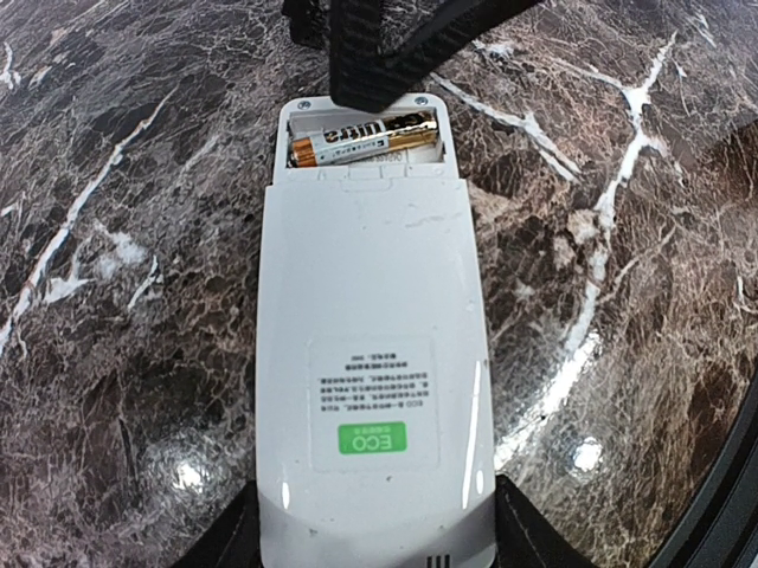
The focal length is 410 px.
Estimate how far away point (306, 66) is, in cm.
13.8
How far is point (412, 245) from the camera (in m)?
0.099
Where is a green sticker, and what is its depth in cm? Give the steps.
Location: (359, 438)
Edges: (338, 440), (406, 436)
Apparent size = √((406 − 338)² + (440 − 436)²) = 68 px
Actual size ≈ 1.5 cm
Depth = focal length × actual size / apparent size = 410 × 1.5 / 68 = 9.0 cm
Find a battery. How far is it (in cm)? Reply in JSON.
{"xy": [353, 142], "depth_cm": 11.3}
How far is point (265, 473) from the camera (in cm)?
8.3
